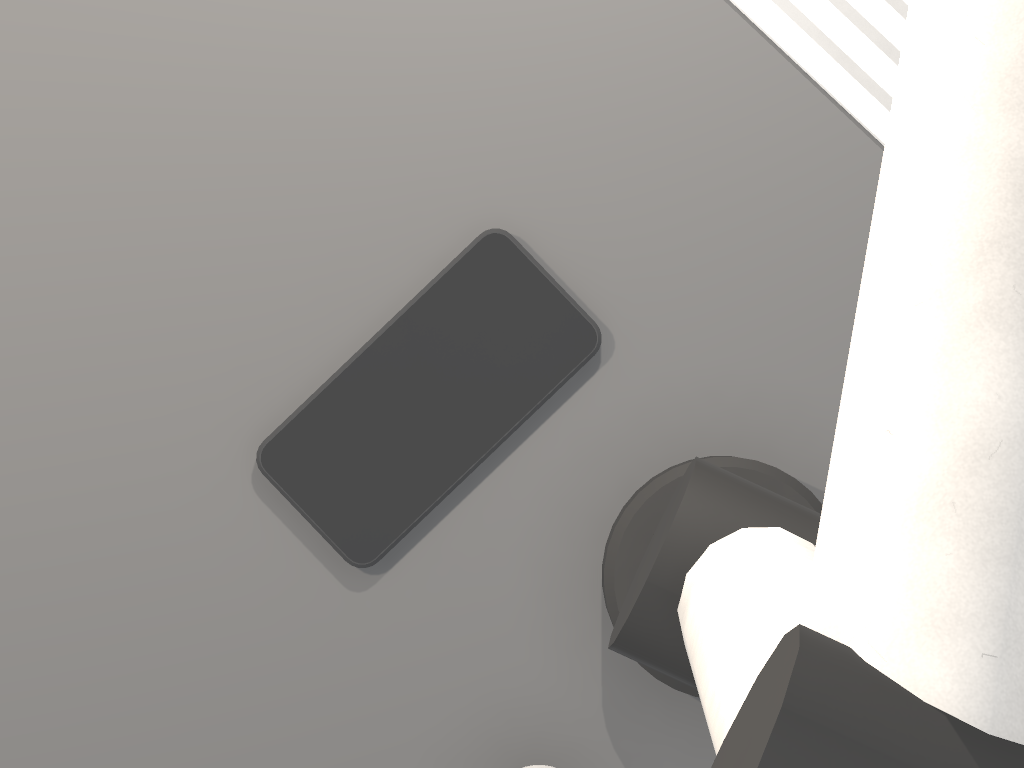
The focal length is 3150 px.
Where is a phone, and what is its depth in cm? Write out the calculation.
Location: (428, 398)
Opposite edges: (304, 516), (553, 279)
Apparent size = √((553 - 304)² + (516 - 279)²) = 344 px
Physical size ≈ 14.2 cm
Depth = focal length · physical size / apparent size = 3150 · 14.2 / 344 = 130.0 cm
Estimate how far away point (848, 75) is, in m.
2.062
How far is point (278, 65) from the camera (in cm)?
131.0
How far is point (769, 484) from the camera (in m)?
1.274
